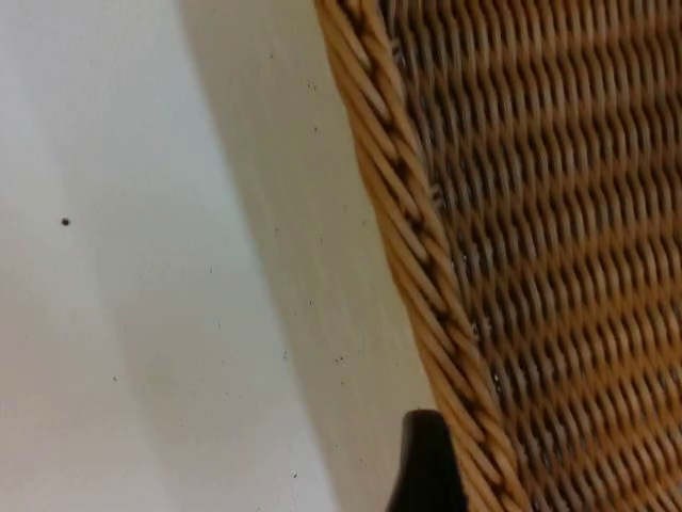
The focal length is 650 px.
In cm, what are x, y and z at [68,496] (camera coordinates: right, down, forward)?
(-8.6, 7.1, 20.6)

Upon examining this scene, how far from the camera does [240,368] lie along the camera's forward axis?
8.64 inches

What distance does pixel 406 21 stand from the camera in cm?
21.4

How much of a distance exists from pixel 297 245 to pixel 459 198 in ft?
0.19

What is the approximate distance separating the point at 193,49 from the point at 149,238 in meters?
0.06

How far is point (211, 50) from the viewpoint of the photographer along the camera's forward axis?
219 millimetres

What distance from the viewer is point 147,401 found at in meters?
0.21

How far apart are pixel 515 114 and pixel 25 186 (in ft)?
0.53

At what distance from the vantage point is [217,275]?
8.58 inches

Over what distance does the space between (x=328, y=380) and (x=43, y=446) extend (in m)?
0.09

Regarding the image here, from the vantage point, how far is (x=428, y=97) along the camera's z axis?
0.22 meters

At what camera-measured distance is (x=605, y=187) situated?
0.23m

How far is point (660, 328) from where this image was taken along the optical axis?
239mm

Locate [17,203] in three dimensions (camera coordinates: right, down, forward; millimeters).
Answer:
(-101, -20, 204)

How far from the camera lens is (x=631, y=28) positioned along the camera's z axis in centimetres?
23.2

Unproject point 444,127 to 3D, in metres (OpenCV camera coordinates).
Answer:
(0.033, -0.047, 0.219)

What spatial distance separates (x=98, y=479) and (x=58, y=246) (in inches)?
2.93

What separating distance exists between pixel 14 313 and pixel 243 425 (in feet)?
0.26
